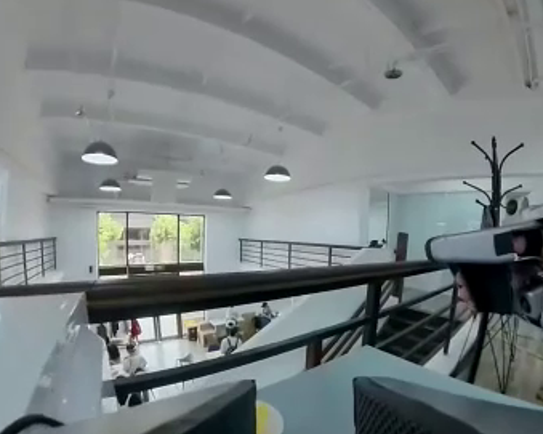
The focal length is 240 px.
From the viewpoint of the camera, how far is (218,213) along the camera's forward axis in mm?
7439

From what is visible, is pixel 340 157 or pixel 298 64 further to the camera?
pixel 340 157

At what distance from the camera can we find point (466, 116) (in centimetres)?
323.2

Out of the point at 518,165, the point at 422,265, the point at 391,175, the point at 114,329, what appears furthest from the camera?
the point at 114,329

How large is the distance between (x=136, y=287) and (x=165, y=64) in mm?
4274

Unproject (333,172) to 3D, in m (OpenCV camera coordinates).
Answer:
(1.403, -1.051, 5.453)

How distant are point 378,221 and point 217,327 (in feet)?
18.158

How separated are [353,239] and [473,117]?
3.287 meters

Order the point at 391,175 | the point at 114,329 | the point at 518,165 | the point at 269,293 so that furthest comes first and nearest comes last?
the point at 114,329, the point at 391,175, the point at 518,165, the point at 269,293

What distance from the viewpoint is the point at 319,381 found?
0.515 m

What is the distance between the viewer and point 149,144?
588.4 cm

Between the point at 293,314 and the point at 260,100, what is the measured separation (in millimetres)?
3959

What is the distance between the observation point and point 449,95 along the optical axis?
3310 mm

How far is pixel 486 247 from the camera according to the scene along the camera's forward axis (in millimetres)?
154

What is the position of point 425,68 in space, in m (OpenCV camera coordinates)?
(2.058, -2.204, 2.848)

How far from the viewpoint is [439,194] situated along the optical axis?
4.777 metres

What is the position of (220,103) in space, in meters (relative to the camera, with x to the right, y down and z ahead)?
(-0.973, -2.143, 4.489)

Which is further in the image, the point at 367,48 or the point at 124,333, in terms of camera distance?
the point at 124,333

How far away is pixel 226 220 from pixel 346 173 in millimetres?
3954

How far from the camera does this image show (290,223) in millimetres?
6587

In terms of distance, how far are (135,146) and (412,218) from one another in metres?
7.001

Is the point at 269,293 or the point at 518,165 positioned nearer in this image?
the point at 269,293

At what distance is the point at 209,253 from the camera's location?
7136 millimetres
